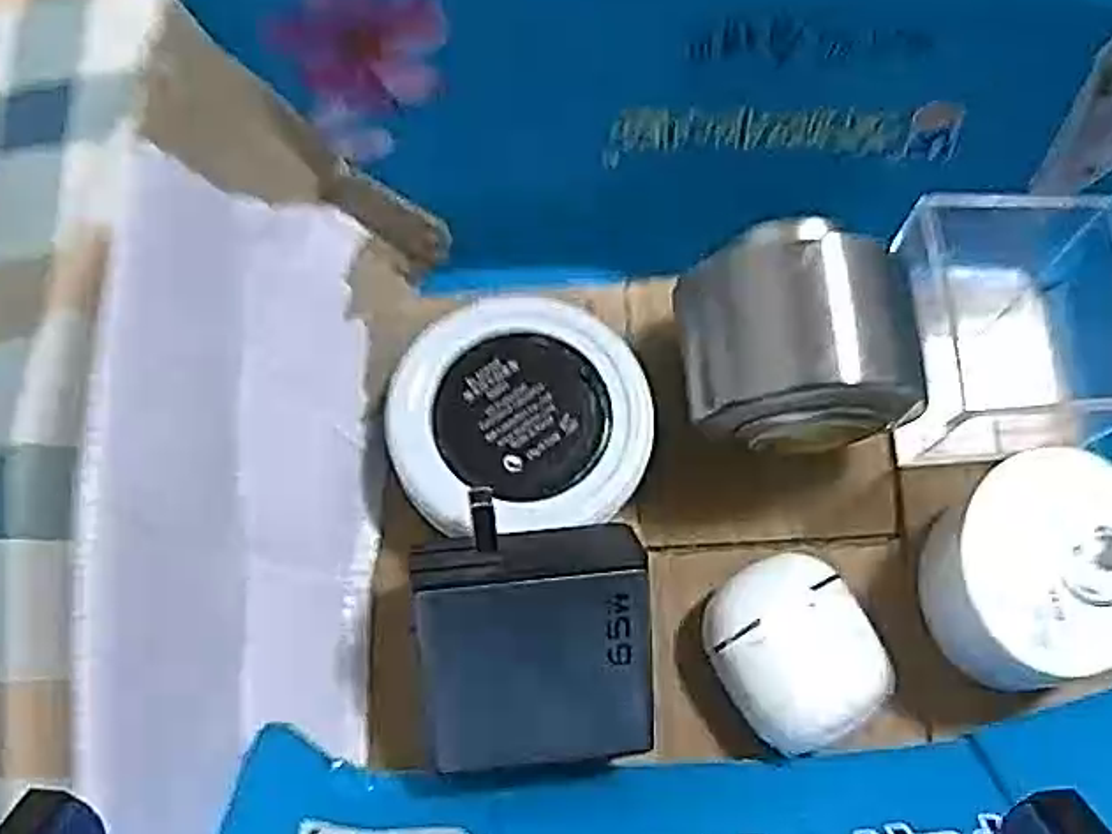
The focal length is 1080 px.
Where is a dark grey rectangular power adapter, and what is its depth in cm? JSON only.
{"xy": [533, 632], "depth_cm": 23.6}
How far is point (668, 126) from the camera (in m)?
0.266
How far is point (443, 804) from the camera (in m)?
0.251
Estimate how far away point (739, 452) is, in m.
0.298
